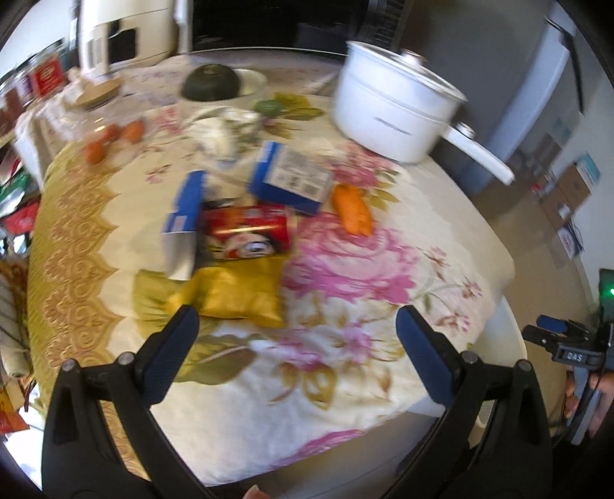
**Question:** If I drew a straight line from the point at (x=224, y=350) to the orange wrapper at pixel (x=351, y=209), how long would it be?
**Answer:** 20.9 centimetres

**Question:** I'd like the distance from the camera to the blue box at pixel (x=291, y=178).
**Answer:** 23.1 centimetres

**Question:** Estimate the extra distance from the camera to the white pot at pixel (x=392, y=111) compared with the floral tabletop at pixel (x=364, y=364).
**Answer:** 10.5 centimetres

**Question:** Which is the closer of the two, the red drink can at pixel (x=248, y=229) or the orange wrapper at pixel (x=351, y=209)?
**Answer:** the red drink can

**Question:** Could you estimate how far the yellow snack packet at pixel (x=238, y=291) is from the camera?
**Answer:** 21.1 centimetres

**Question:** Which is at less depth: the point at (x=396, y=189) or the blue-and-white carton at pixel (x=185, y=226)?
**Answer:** the blue-and-white carton at pixel (x=185, y=226)

